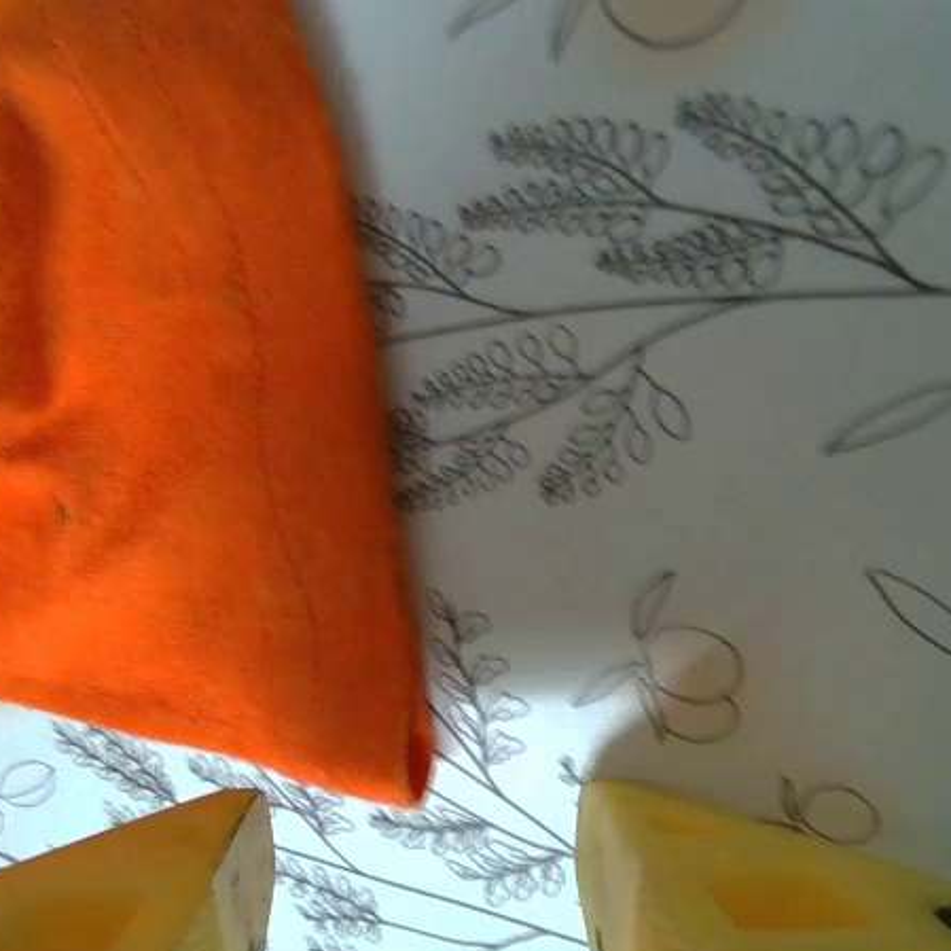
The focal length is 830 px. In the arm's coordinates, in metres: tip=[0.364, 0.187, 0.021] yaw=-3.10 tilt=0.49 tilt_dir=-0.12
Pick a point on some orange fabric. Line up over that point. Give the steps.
Orange fabric: at (58, 418)
Going straight down, the gripper lands at: (457, 777)
Offset right in the image ≈ -0.050 m
Offset up in the image ≈ 0.041 m
Image right, in the arm's axes = (cos(yaw), sin(yaw)) = (cos(-3.10), sin(-3.10)) = (-0.999, -0.042)
Image up, in the arm's axes = (-sin(yaw), cos(yaw)) = (0.042, -0.999)
Move = offset right * image right + offset up * image up = -0.050 * (-0.999, -0.042) + 0.041 * (0.042, -0.999) = (0.052, -0.039) m
New position = tip + move = (0.364, 0.187) + (0.052, -0.039) = (0.416, 0.148) m
Distance to move = sqrt(0.052^2 + (-0.039)^2) = 0.065 m
Already lined up (within 0.02 m)? 0.065 >= 0.02, so no
